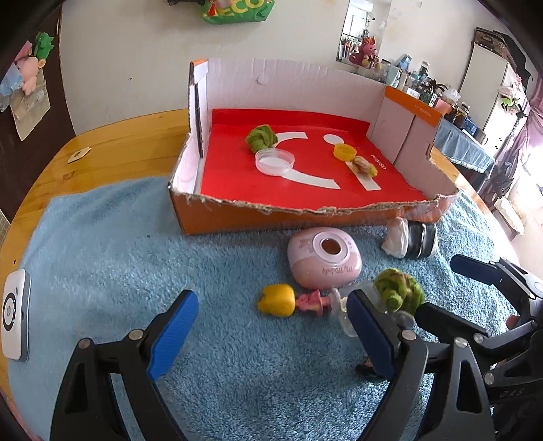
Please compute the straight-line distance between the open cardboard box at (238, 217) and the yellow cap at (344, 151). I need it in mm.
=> Approximately 200 mm.
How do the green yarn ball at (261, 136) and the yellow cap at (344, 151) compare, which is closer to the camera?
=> The green yarn ball.
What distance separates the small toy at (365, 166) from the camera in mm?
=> Approximately 211 mm.
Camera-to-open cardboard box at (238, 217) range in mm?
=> Approximately 132 mm.
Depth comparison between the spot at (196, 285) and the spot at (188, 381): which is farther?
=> The spot at (196, 285).
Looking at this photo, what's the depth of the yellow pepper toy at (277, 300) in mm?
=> Approximately 115 mm.
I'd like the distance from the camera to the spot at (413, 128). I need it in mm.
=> Approximately 210 mm.
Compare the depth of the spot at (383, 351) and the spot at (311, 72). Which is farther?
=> The spot at (311, 72).
